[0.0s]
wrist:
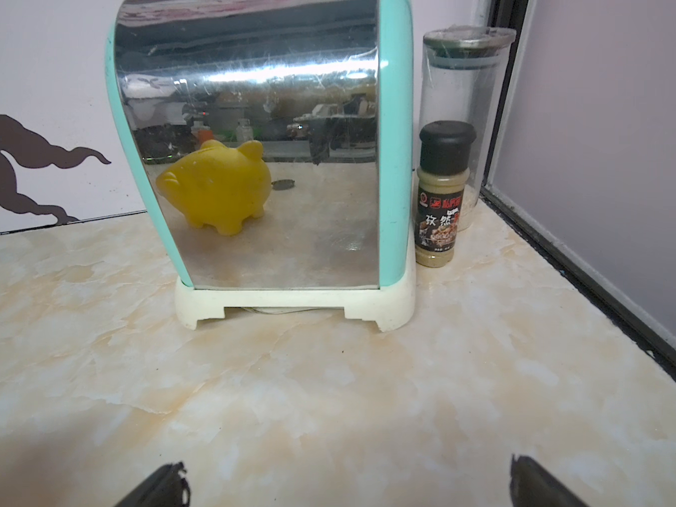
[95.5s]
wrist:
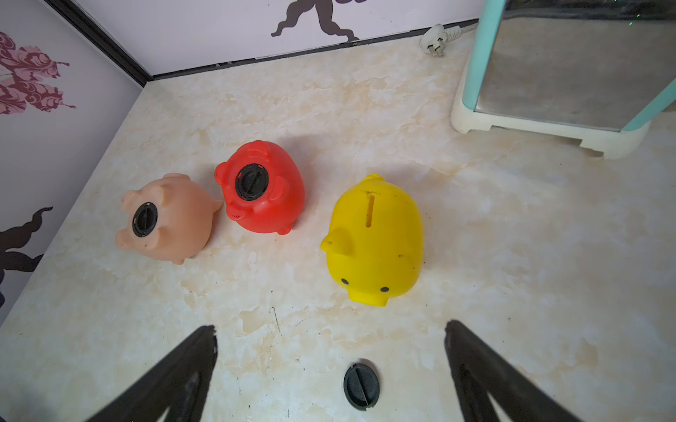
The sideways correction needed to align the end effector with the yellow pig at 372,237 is 36 millimetres right.
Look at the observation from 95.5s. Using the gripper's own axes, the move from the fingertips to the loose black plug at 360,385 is 31 millimetres right, 184 millimetres down and 81 millimetres forward.
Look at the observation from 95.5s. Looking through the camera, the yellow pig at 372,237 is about 206 millimetres away.
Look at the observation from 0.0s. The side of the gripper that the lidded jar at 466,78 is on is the right.
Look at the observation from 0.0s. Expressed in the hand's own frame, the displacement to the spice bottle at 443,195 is 75 millimetres right, 31 millimetres up and 209 millimetres forward.
